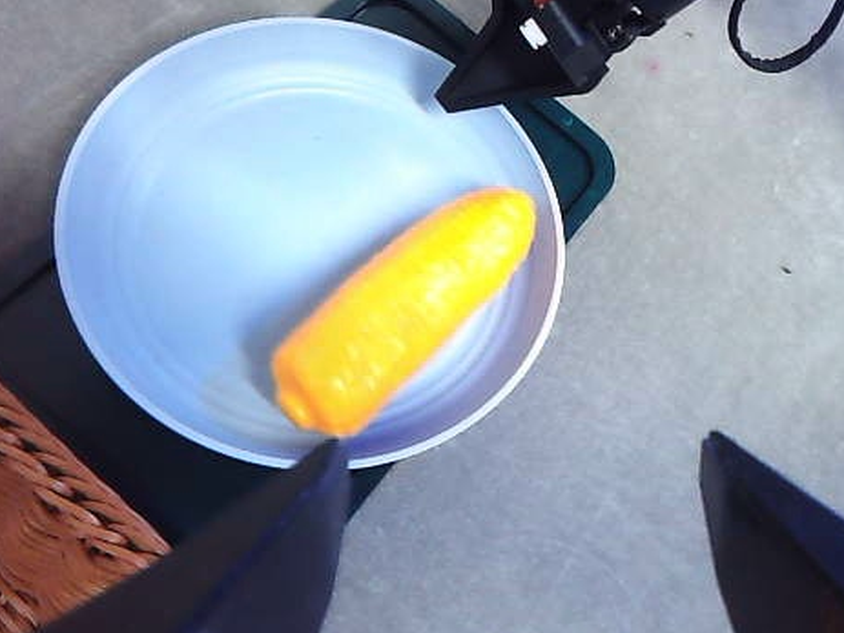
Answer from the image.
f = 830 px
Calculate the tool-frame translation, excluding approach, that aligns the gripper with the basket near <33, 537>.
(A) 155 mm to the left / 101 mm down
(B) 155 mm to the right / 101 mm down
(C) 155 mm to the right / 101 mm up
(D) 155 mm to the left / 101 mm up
(A) 155 mm to the left / 101 mm down
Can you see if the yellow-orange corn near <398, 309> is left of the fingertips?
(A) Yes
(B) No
(A) Yes
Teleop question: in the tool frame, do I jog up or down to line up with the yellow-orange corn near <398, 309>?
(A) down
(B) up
(A) down
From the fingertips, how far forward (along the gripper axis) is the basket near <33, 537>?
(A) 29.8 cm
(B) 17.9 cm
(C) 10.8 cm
(C) 10.8 cm
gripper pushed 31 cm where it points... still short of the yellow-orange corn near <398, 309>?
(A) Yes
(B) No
(B) No
